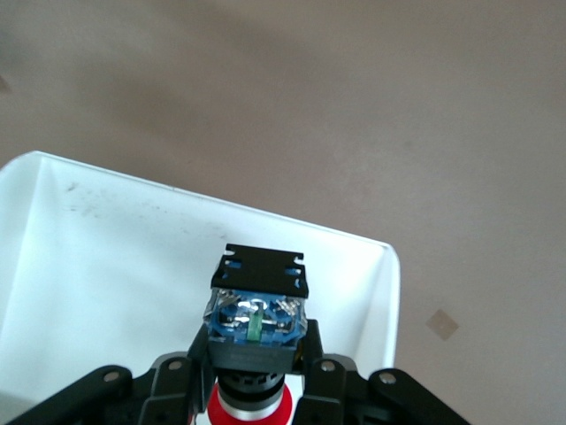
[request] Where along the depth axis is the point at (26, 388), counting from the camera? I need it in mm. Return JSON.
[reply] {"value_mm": 277}
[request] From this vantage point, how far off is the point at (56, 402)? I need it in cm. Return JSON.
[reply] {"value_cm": 9.8}
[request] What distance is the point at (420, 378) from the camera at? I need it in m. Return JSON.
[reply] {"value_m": 0.379}
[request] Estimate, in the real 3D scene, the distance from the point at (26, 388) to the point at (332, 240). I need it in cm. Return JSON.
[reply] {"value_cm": 27.7}
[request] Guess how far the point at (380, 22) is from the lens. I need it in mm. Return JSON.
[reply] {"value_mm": 363}
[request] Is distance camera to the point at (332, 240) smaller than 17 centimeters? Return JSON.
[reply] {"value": false}
